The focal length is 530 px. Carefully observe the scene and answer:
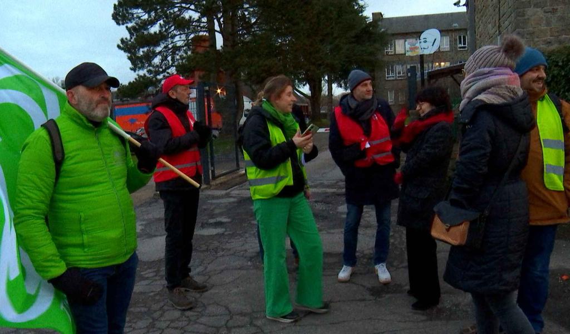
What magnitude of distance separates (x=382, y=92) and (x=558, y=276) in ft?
193

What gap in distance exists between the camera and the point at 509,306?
2.84 m

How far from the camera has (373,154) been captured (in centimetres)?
461

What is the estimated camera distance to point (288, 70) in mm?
26406

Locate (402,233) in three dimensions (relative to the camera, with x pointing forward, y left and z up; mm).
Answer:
(6367, -1409, -800)

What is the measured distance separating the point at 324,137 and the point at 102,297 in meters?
24.5

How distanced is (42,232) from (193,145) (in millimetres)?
2206

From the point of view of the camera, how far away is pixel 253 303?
14.7ft

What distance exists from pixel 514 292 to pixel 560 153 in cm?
95

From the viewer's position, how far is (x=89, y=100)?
2672mm

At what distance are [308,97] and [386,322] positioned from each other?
3649cm

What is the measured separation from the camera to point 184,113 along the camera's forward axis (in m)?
4.72

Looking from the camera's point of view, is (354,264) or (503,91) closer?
(503,91)

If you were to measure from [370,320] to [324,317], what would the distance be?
356mm

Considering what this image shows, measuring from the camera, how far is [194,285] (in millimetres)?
4828

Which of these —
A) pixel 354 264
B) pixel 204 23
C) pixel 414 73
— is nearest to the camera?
pixel 354 264

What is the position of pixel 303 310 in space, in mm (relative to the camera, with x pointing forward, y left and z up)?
(4195, -148, -1135)

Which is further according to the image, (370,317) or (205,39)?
(205,39)

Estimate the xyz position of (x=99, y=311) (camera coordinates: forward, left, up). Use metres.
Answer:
(2.66, 0.93, -0.72)

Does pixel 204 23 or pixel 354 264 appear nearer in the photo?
pixel 354 264

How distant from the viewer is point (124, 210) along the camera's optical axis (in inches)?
111

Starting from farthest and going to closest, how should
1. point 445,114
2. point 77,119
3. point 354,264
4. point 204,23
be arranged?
1. point 204,23
2. point 354,264
3. point 445,114
4. point 77,119

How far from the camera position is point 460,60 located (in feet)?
209
